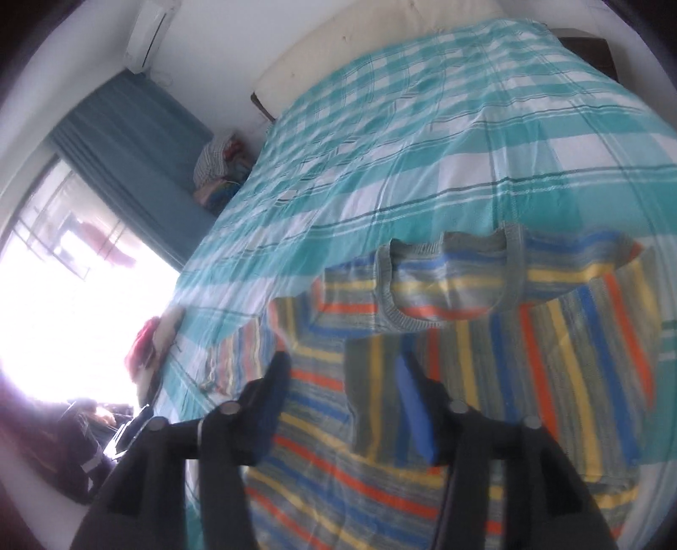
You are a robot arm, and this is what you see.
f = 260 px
depth at pixel (137,274): 235.8 centimeters
distance pixel (498,241) to pixel (321,219): 31.0 centimeters
depth offset pixel (321,219) relative to pixel (498,241): 24.3 centimeters
pixel (163,185) depth value: 161.3 centimeters
pixel (348,497) camera range: 16.5 centimeters
measured depth of pixel (343,232): 38.6 centimeters
estimated depth of pixel (214,280): 70.2 centimeters
direct distance pixel (137,274)–pixel (348,497): 326.9 centimeters
